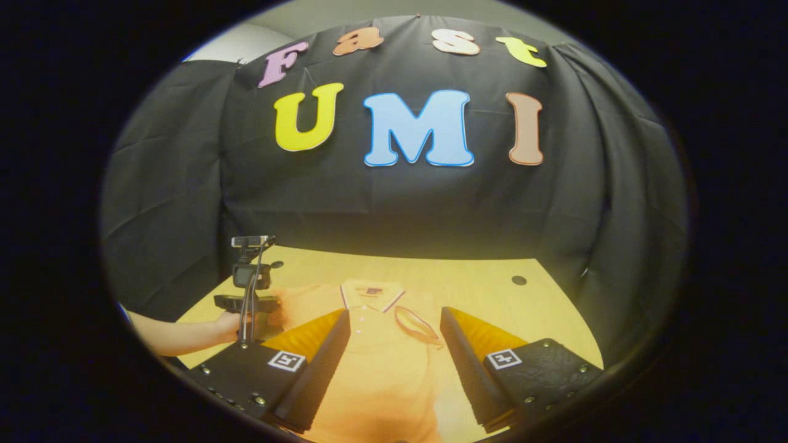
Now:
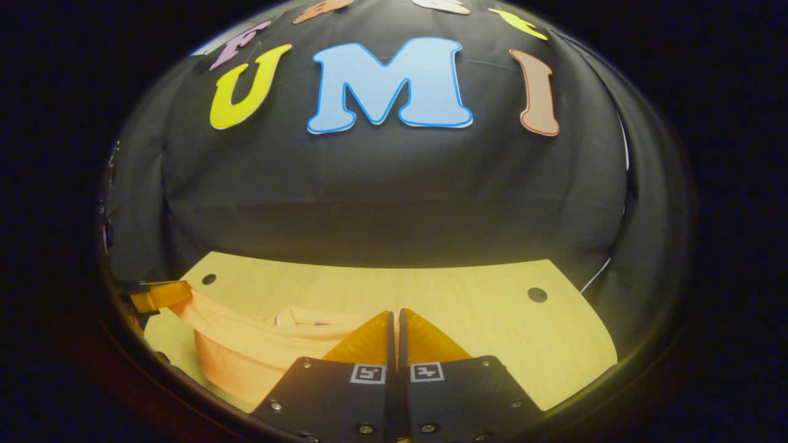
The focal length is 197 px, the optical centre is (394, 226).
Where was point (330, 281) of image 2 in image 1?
[376, 266]
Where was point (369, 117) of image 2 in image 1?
[407, 158]
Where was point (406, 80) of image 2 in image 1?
[431, 130]
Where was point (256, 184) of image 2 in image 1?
[323, 197]
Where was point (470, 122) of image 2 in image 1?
[472, 161]
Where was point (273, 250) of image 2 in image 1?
[331, 244]
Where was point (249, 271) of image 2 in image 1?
[311, 259]
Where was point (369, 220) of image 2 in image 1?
[405, 226]
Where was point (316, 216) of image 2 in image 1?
[368, 222]
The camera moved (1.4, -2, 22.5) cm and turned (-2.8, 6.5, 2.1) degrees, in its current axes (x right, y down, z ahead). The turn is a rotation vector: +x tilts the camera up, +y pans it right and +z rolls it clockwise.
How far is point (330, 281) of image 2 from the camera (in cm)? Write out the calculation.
Same point in image 1: (376, 266)
Lens distortion: too large to triangulate
Depth ≈ 41.0 cm
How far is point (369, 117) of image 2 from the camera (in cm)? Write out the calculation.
Same point in image 1: (407, 158)
Lens distortion: too large to triangulate
Depth ≈ 33.8 cm
